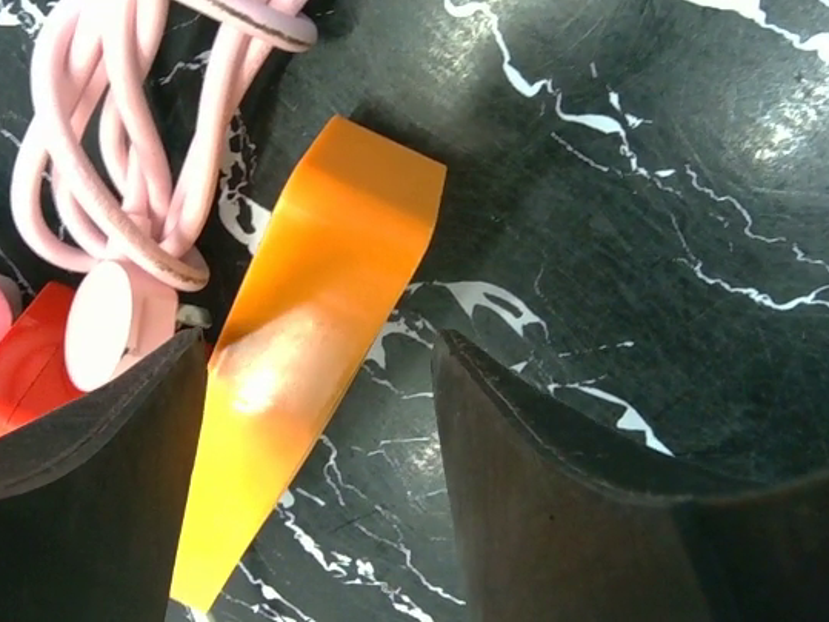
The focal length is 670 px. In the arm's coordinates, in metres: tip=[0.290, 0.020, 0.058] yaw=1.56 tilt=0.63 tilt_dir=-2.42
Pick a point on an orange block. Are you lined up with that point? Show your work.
Orange block: at (349, 233)
Where the gripper would land if lowered vertically: (317, 344)
Gap right in the picture ≈ 0.008 m
Gap up in the picture ≈ 0.028 m
Picture right, in the arm's axes = (cos(yaw), sin(yaw)) = (cos(1.56), sin(1.56)) = (0.011, 1.000)
Picture up, in the arm's axes = (-sin(yaw), cos(yaw)) = (-1.000, 0.011)
Move = gap right × picture right + gap up × picture up = 0.008 × (0.011, 1.000) + 0.028 × (-1.000, 0.011) = (-0.028, 0.008) m
Target = tip + move = (0.290, 0.020) + (-0.028, 0.008) = (0.262, 0.028) m
Distance to move = √((-0.028)² + 0.008²) = 0.029 m
Lined up (within 0.02 m)? 0.029 ≥ 0.02, so no
